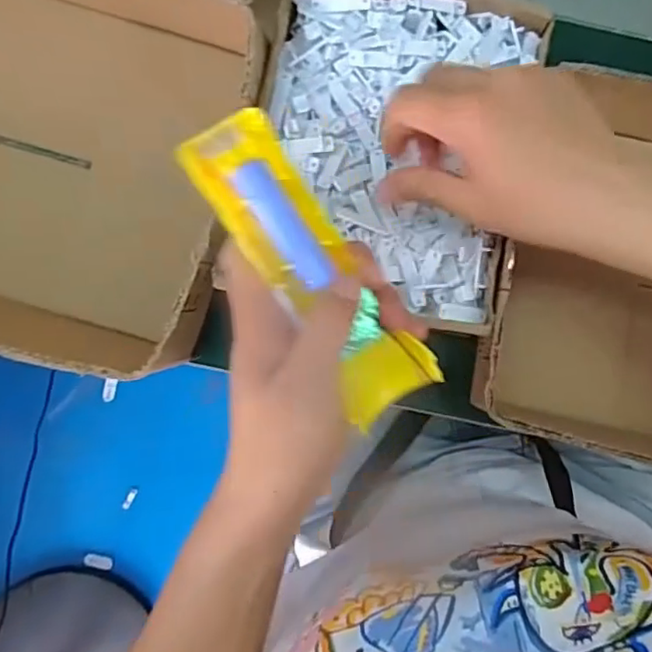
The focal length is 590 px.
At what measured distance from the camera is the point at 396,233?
1.205 feet

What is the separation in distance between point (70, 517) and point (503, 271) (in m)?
1.071

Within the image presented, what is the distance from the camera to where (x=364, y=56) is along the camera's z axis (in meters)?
0.356

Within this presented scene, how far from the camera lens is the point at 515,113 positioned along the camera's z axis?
0.252 m

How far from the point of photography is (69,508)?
3.842 ft

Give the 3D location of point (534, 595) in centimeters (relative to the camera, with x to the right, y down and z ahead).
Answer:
(8.6, 10.9, 24.1)

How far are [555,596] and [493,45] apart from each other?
0.305m

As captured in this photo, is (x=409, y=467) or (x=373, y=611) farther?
(x=409, y=467)

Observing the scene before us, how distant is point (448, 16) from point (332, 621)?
1.114 feet

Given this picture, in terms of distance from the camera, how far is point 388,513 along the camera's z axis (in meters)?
0.444

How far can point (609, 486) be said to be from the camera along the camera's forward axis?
21.03 inches

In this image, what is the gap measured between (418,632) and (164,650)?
0.122 meters

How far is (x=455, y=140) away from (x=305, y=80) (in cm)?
14.4

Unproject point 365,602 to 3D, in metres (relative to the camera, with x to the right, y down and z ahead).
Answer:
(0.018, 0.112, 0.250)

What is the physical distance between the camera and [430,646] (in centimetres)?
22.5

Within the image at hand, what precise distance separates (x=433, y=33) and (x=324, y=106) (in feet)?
0.277

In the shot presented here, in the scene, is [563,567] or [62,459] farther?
[62,459]

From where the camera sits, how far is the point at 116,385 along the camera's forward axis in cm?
120.5

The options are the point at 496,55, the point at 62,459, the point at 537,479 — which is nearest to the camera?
the point at 496,55

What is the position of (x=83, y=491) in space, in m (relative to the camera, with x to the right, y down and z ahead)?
(-0.435, 0.299, 1.182)

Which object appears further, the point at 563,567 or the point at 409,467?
the point at 409,467

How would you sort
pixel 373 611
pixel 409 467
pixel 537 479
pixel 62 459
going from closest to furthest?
pixel 373 611
pixel 537 479
pixel 409 467
pixel 62 459

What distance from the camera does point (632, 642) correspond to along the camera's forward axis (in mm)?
204
